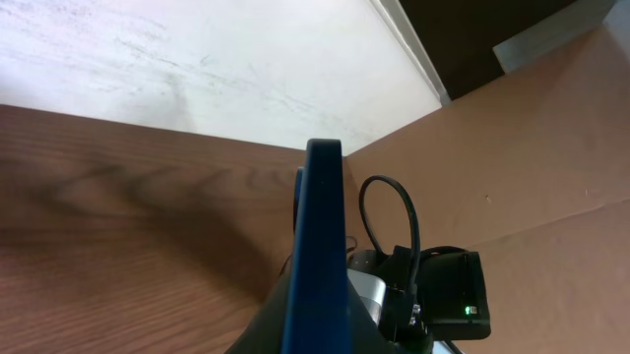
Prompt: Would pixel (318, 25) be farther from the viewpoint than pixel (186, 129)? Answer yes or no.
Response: no

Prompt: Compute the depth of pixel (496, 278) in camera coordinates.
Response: About 88.5 centimeters.

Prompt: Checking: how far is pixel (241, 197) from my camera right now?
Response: 59.7 centimeters from the camera.

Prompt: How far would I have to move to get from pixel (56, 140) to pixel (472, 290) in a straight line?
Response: Looks like 45.8 centimeters.

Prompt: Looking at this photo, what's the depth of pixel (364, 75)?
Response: Pixel (364, 75) sits about 58.4 centimeters away.

